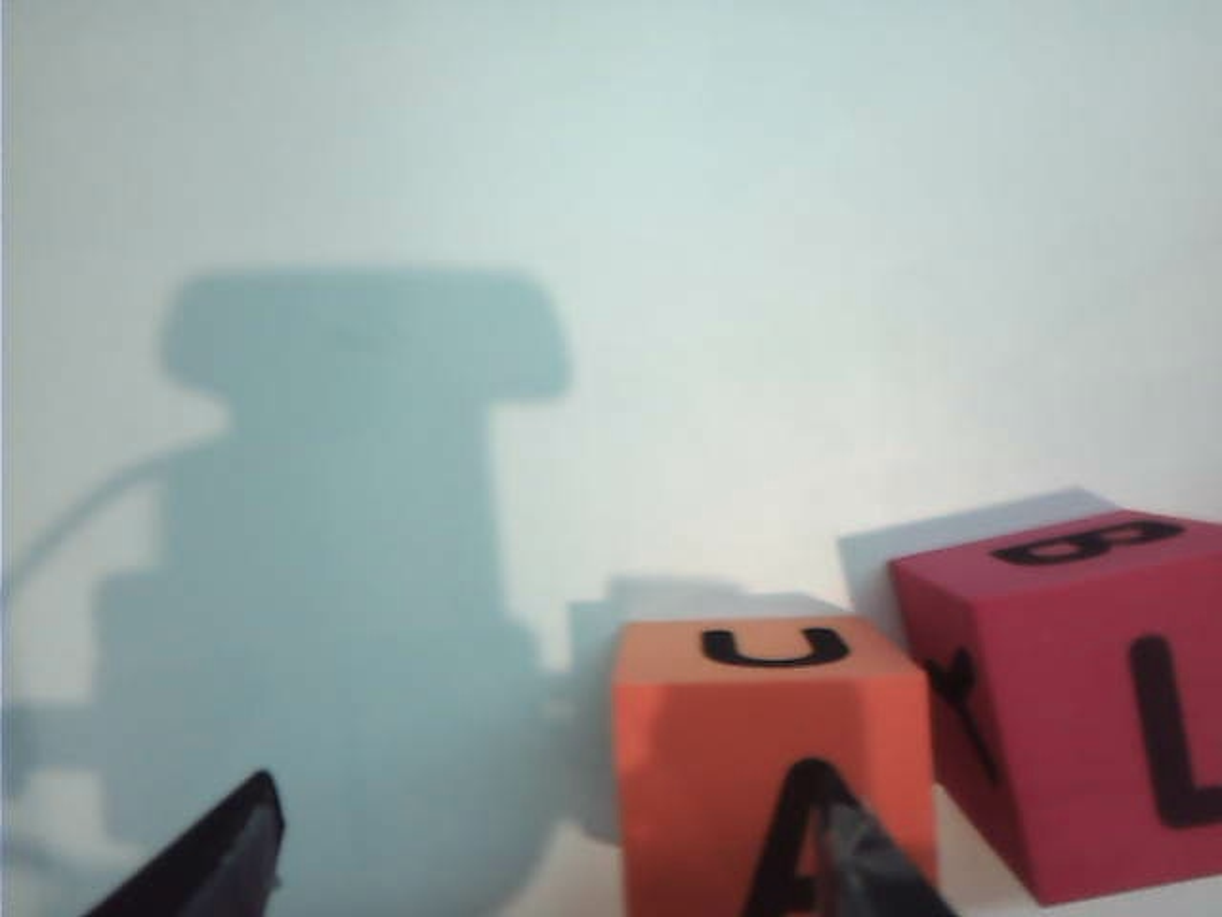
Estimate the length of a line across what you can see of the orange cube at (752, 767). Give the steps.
Actual size ≈ 5.0 cm
Edge pixels: (618, 772), (931, 761)
Size in the image = √((931 − 618)² + (772 − 761)²) = 313 px
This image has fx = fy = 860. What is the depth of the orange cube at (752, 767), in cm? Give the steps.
Distance from the camera = focal length × actual size / size in the image = 860 × 5.0 / 313 = 13.7 cm
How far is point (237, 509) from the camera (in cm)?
19.7
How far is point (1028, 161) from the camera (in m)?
0.185
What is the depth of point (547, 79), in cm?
19.0
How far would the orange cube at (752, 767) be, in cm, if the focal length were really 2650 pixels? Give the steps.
Distance from the camera = focal length × actual size / size in the image = 2650 × 5.0 / 313 = 42.3 cm
